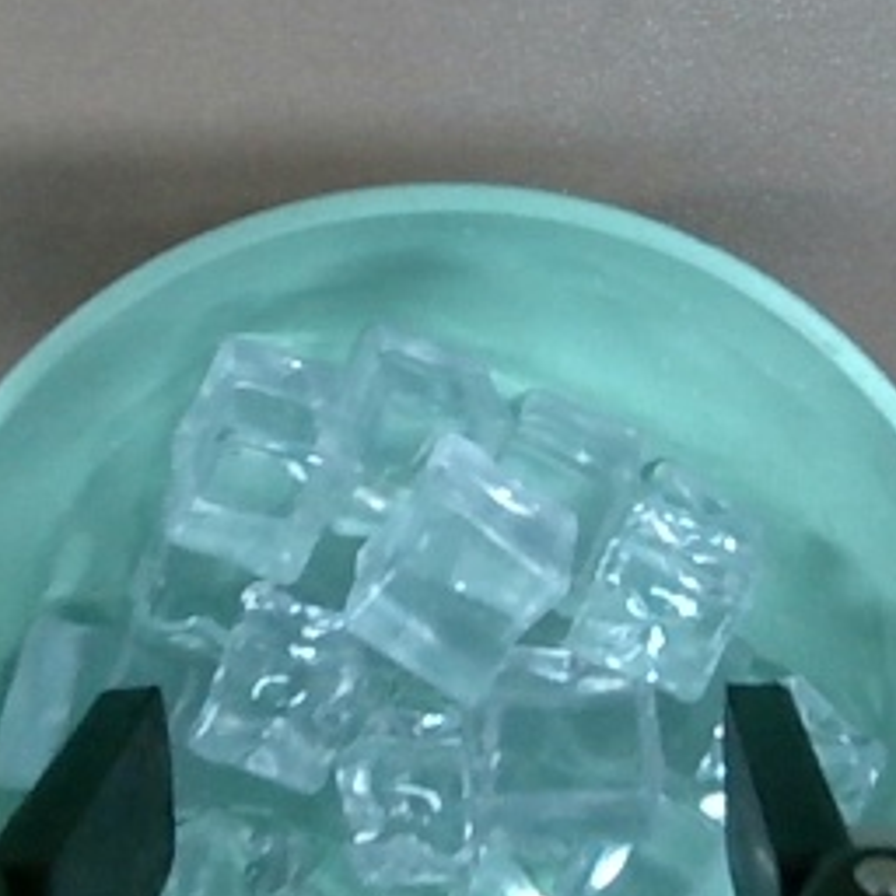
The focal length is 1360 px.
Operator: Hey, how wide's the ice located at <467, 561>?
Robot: That'd be about 2.2 cm.
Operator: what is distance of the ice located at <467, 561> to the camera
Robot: Somewhere near 17.3 cm.
